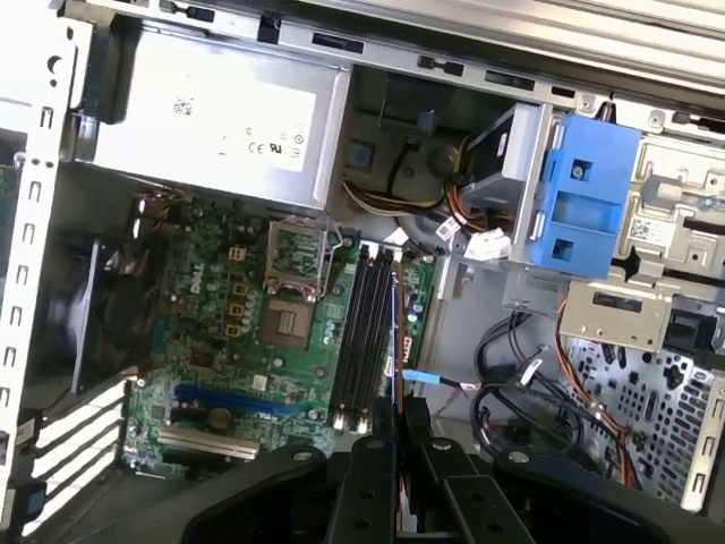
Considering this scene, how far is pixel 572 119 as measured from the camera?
0.233m

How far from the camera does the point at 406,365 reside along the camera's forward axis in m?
0.402

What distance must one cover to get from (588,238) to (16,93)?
0.470 m

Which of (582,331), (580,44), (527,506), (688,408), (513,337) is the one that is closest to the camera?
(527,506)

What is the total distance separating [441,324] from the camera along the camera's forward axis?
0.414 m

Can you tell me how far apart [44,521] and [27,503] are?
56 mm

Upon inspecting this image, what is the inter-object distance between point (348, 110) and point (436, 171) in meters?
0.156

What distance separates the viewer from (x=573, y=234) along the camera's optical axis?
23.8cm

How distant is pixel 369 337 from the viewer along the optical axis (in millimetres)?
391

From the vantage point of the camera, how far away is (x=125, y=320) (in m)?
0.297

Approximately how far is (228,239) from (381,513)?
33.8 cm

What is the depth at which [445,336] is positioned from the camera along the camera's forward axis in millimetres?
415

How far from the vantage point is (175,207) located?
0.375 m

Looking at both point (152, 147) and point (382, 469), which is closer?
point (382, 469)

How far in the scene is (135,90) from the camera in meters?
0.239

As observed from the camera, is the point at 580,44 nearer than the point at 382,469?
No

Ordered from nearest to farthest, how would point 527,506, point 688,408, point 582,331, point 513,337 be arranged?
point 527,506 → point 582,331 → point 688,408 → point 513,337

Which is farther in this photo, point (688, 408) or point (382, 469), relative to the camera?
point (688, 408)

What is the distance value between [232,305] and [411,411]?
0.272 meters

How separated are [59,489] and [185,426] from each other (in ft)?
0.327

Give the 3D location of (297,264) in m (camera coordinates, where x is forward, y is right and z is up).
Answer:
(0.391, -0.057, 0.011)

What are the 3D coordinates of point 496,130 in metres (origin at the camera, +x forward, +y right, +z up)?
(0.273, 0.082, 0.089)

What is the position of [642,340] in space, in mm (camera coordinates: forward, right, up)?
(252, 159, -36)
